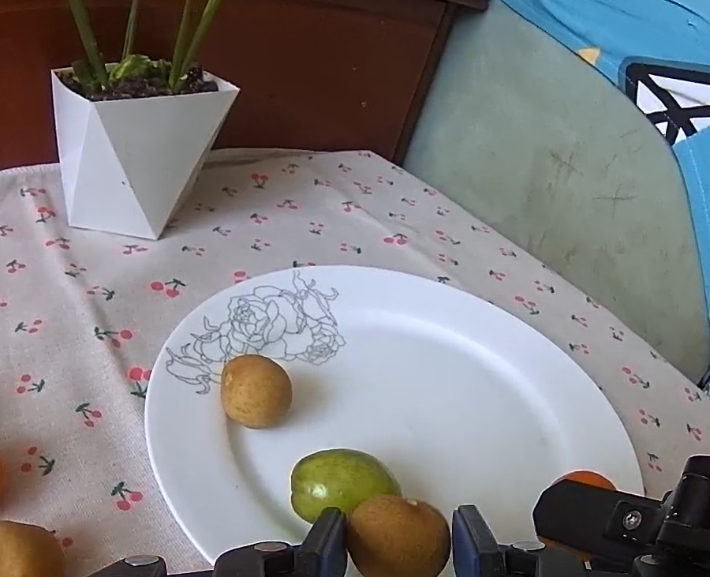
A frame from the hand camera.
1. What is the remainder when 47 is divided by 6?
The remainder is 5.
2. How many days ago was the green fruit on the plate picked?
I can't tell from the photo when the green fruit was picked.
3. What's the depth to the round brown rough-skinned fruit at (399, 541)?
Approx. 5.1 in.
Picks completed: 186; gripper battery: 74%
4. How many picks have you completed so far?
You gave the count as 186 picks completed.
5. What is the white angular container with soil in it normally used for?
It is normally used for holding soil and growing a plant.
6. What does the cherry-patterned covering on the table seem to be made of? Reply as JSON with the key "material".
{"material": "fabric"}
